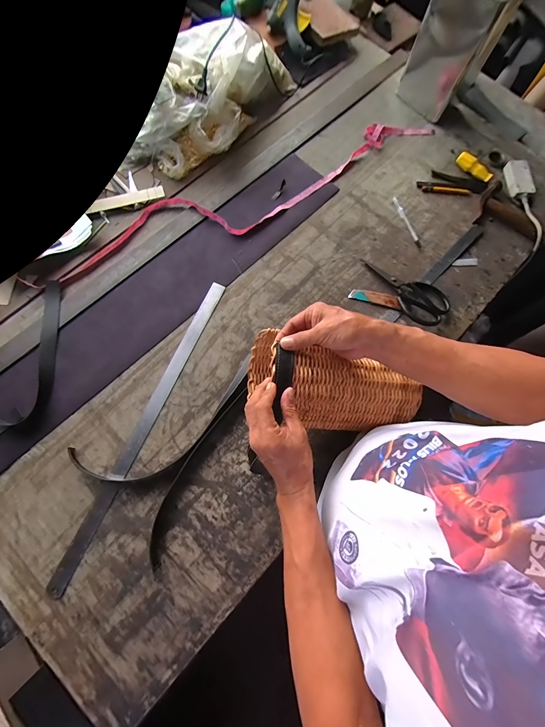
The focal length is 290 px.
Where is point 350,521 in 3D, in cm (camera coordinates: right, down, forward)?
(8.3, 16.8, 30.7)

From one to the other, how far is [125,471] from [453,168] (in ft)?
3.463

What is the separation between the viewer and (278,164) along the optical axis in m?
0.743

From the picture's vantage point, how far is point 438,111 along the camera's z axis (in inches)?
30.35

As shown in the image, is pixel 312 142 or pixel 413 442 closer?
pixel 413 442

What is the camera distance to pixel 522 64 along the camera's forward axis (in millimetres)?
1217

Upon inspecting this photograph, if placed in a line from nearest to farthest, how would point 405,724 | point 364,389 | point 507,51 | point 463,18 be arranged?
1. point 405,724
2. point 364,389
3. point 463,18
4. point 507,51

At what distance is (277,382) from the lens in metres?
0.375

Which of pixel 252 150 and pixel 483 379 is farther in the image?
pixel 252 150

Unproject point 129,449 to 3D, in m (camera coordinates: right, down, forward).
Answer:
(-0.273, 0.163, 0.550)

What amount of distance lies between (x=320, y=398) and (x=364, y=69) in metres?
1.019

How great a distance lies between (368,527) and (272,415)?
0.148 meters

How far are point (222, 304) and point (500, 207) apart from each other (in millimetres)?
732

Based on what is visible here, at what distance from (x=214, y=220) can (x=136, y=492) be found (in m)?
0.607

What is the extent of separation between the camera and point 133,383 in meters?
0.580

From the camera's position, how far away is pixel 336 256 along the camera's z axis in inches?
26.67

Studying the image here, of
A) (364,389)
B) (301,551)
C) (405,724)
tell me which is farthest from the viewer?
(364,389)

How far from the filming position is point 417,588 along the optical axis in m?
0.208

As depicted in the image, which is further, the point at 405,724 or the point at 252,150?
the point at 252,150

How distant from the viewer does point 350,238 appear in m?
0.690

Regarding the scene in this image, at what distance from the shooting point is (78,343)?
1.924 feet

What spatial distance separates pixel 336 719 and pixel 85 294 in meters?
0.752

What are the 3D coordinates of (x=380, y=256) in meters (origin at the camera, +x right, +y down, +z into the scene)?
(0.253, -0.251, 0.678)
